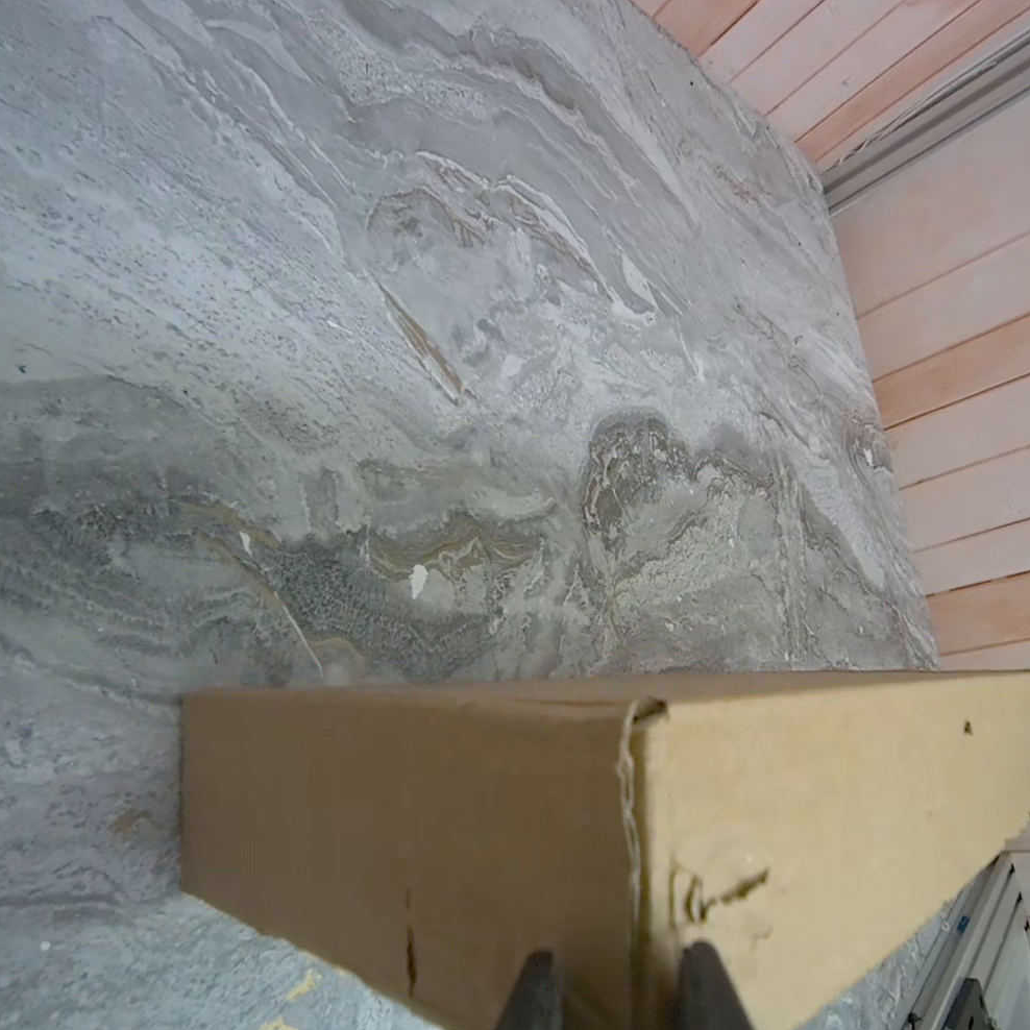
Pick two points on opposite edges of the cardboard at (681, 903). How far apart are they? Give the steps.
True size ≈ 17.5 cm
Edge pixels: (243, 919), (953, 894)
Size in the image = √((953 - 243)² + (919 - 894)²) = 710 px
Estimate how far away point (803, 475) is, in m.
0.561
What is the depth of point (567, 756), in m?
0.100
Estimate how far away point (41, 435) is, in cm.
18.7
